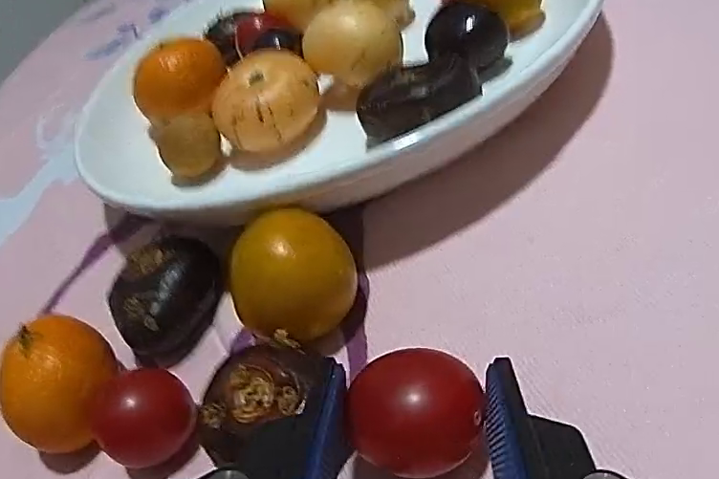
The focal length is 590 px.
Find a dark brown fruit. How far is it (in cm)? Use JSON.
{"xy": [415, 95], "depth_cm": 18.9}
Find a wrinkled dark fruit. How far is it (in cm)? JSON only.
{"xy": [165, 293], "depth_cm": 17.7}
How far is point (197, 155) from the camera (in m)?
0.219
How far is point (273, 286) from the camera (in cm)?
15.4
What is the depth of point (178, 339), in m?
0.177
